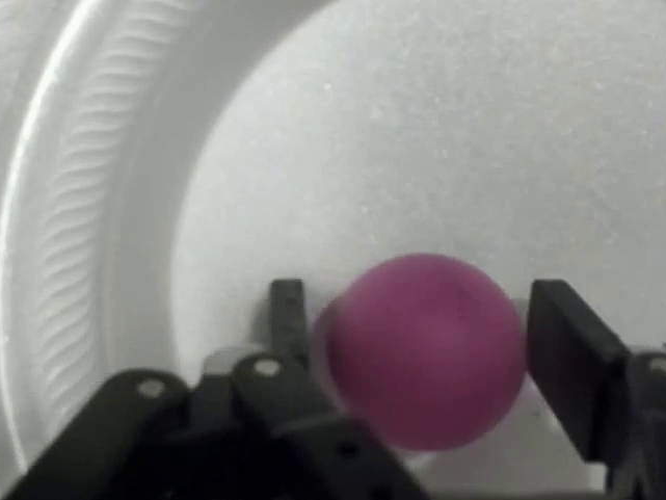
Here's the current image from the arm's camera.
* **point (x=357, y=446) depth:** 9.8 cm
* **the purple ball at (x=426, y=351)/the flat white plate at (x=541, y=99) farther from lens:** the flat white plate
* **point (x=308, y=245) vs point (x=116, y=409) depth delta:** 5.6 cm
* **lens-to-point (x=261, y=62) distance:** 16.0 cm
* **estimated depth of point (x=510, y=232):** 17.6 cm
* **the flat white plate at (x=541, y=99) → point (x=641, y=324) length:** 5.8 cm
